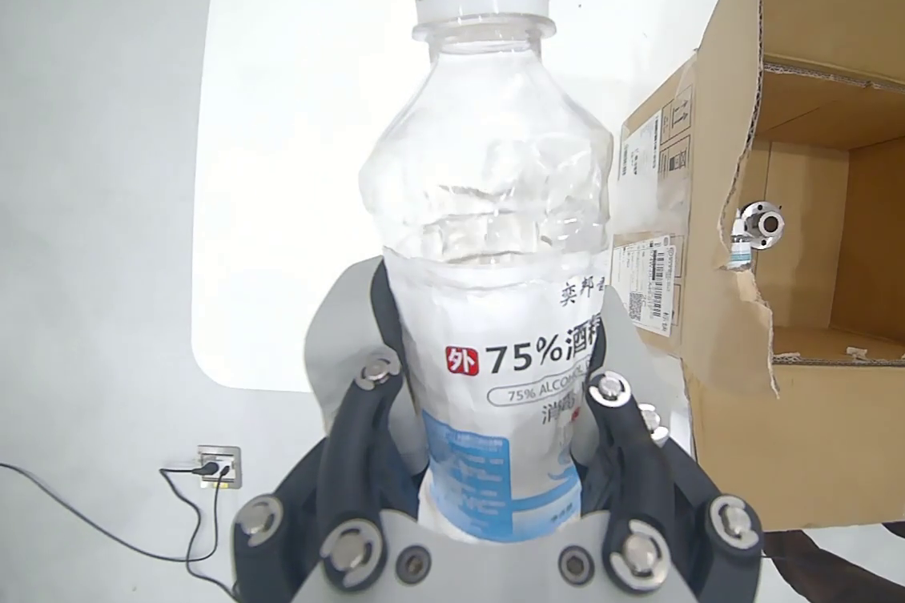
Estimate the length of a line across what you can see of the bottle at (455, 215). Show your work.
Actual size ≈ 5.5 cm
Edge pixels: (372, 214), (607, 218)
Apparent size = √((607 - 372)² + (218 - 214)²) = 235 px
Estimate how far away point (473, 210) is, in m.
0.079
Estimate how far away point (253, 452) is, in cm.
100.9
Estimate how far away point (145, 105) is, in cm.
95.2
